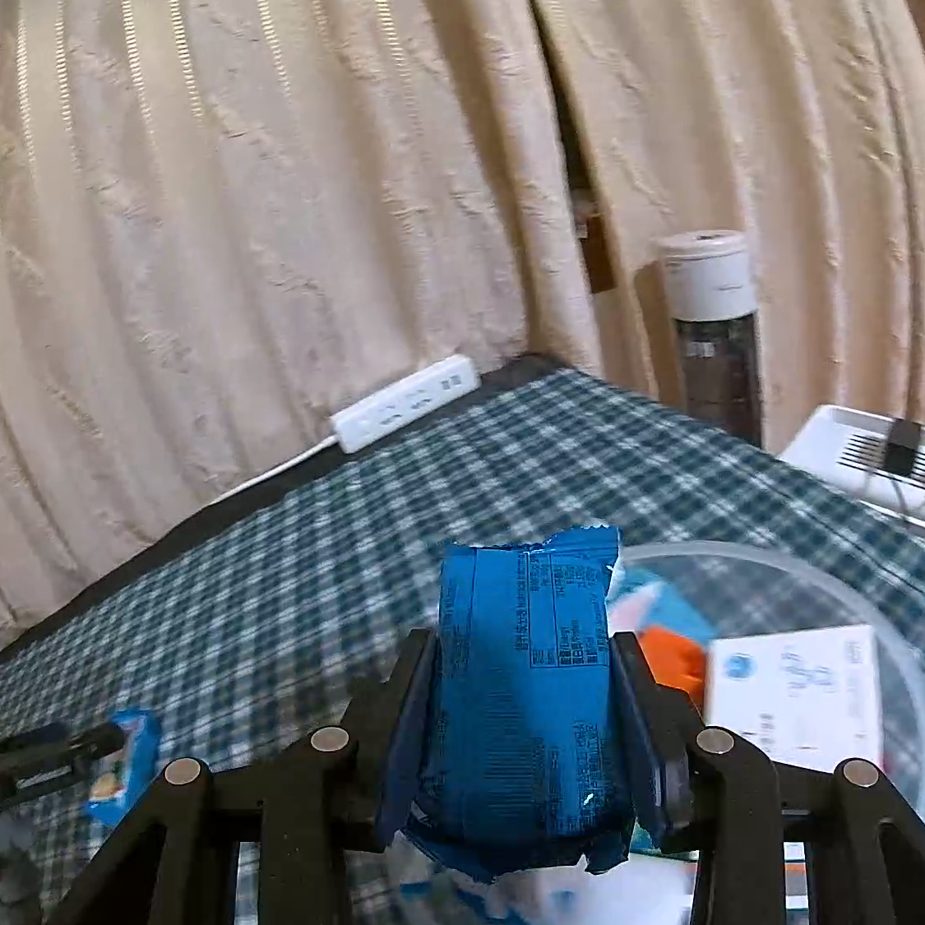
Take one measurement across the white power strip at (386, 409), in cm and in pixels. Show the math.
Actual span: about 18.8 cm
Edges: (336, 436), (473, 365)
Span in pixels = sqrt((473 - 336)^2 + (436 - 365)^2) = 154 px
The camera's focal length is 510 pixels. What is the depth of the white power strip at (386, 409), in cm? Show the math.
Distance = focal length * actual span / span in pixels = 510 * 18.8 / 154 = 62.3 cm
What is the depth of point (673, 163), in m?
0.543
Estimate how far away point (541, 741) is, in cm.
9.3
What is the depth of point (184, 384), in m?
0.483
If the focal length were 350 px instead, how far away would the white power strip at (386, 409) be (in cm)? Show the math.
Distance = focal length * actual span / span in pixels = 350 * 18.8 / 154 = 42.7 cm
